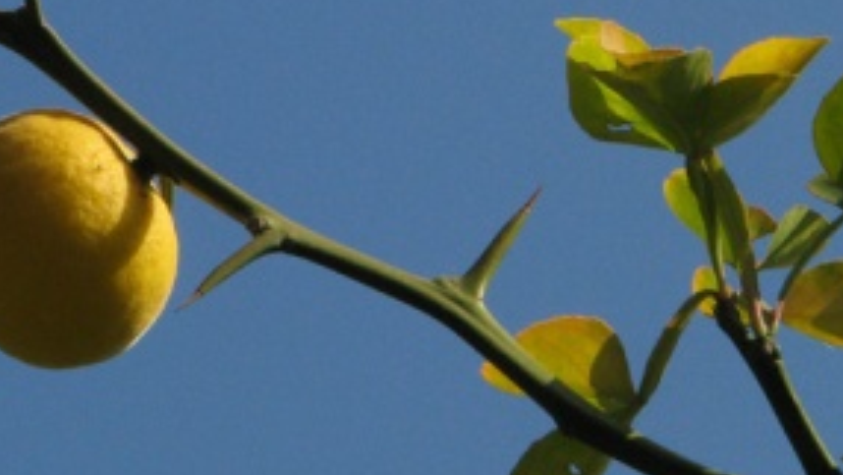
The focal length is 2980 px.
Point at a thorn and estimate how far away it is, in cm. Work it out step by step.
Pixel: (496, 252)
Opposite edges: (467, 290), (540, 190)
Apparent size = √((540 - 467)² + (290 - 190)²) = 124 px
True size ≈ 1.9 cm
Distance = focal length · true size / apparent size = 2980 · 1.9 / 124 = 45.7 cm
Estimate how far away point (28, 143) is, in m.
0.509
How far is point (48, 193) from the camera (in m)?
0.497
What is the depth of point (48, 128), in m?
0.510
